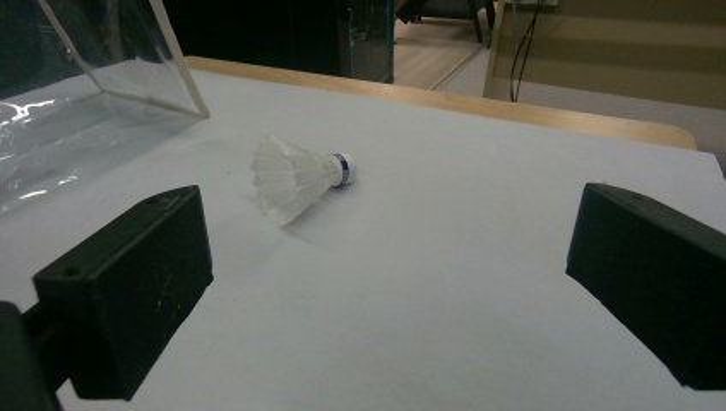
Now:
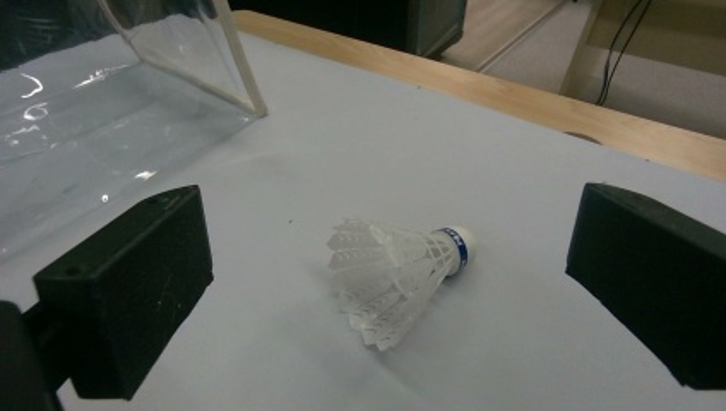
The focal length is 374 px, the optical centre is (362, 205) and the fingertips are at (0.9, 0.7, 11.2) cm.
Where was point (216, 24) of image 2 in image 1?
[172, 64]
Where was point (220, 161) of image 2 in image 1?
[170, 147]
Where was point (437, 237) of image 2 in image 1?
[328, 158]
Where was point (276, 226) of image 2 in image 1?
[216, 177]
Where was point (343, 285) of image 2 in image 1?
[266, 200]
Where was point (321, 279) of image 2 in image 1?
[250, 200]
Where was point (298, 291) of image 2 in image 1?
[233, 208]
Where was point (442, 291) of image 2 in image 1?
[333, 195]
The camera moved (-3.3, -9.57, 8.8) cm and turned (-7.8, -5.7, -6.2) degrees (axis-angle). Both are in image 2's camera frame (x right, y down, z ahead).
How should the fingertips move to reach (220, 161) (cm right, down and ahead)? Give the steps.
Same point in image 1: (170, 147)
Lens distortion: small
Without the rotation = (170, 147) rotated by (7.8, 5.7, 6.2) degrees = (219, 79)
Disparity in y = 79 - 161 = -82 px
Pixels from centre = 79 - 205 = -126 px
Depth = (focal length * move down - pixels from centre * move ahead) / disparity = (374 * (-9.57) - (-126) * 8.8) / (-82) = (-3579.18 - (-1108.8)) / (-82) = -2470.38 / (-82) = 30.1 cm
Right of the camera = (x - centre x) * depth / focal length = (220 - 362) * 30.1 / 374 = -11.4 cm
Down from the camera = (y - centre y) * depth / focal length = (161 - 205) * 30.1 / 374 = -3.5 cm
From the fingertips = (right, down, depth) - fingertips = (-11.4, -3.5, 30.1) - (0.9, 0.7, 11.2) = (-12.3, -4.2, 18.9) cm
Between the fingers? no
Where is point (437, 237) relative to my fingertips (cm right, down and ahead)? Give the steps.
Same point in image 1: (328, 158)
Lens distortion: small
Without the rotation = (328, 158) rotated by (7.8, 5.7, 6.2) degrees = (373, 104)
Disparity in y = 104 - 237 = -133 px
Pixels from centre = 104 - 205 = -101 px
Depth = (focal length * move down - pixels from centre * move ahead) / disparity = (374 * (-9.57) - (-101) * 8.8) / (-133) = (-3579.18 - (-888.8)) / (-133) = -2690.38 / (-133) = 20.2 cm
Right of the camera = (x - centre x) * depth / focal length = (437 - 362) * 20.2 / 374 = 4.1 cm
Down from the camera = (y - centre y) * depth / focal length = (237 - 205) * 20.2 / 374 = 1.7 cm
From the fingertips = (right, down, depth) - fingertips = (4.1, 1.7, 20.2) - (0.9, 0.7, 11.2) = (3.2, 1.0, 9.0) cm
Between the fingers? no
